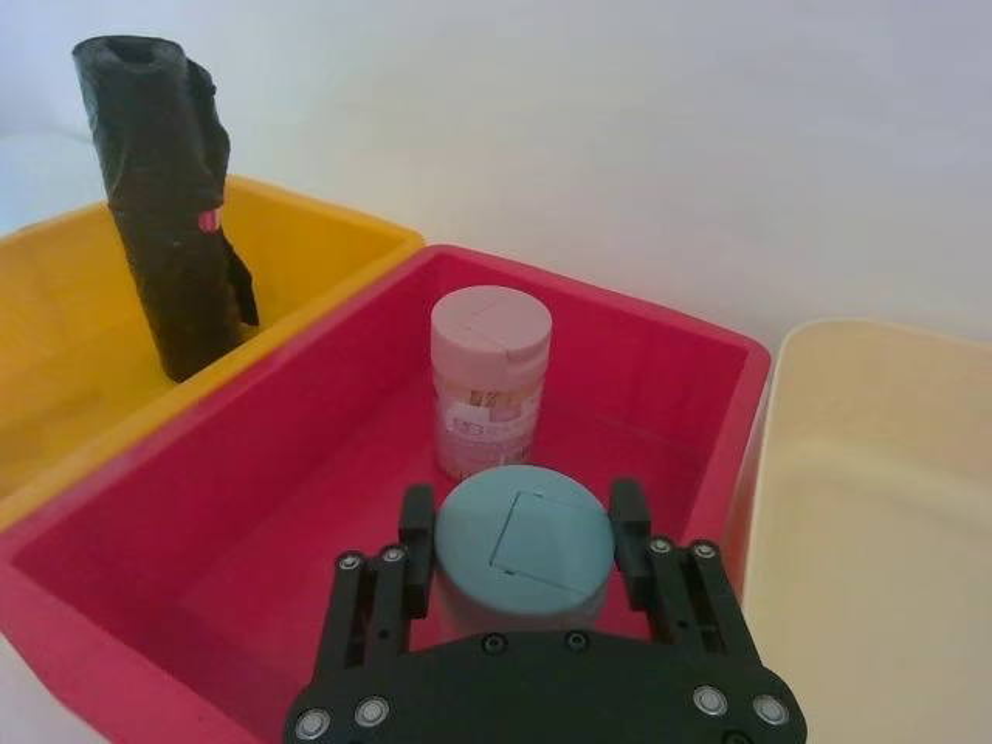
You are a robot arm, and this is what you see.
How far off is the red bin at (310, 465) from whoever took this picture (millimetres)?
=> about 276 millimetres
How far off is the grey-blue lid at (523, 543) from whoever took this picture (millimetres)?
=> about 163 millimetres
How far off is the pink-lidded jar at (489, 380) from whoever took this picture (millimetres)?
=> about 240 millimetres
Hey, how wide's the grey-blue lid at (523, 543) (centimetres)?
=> about 4.8 centimetres
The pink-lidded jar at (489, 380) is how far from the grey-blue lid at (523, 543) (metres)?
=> about 0.088 metres
